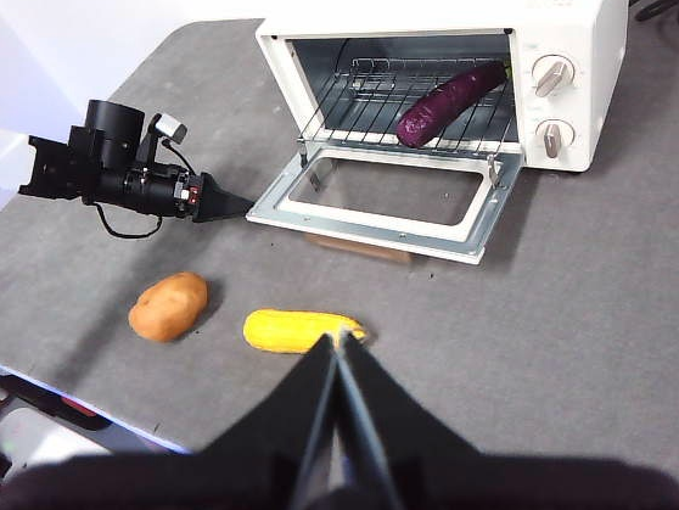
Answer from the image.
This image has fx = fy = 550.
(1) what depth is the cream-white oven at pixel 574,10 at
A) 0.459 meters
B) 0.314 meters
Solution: A)
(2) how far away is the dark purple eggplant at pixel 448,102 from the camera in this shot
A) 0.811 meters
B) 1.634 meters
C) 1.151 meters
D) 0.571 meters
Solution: D)
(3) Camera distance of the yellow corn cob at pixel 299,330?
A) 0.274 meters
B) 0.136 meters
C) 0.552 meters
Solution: C)
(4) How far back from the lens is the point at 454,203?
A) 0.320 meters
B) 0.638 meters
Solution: B)
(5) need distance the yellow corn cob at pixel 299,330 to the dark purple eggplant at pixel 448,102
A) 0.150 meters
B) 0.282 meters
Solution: B)
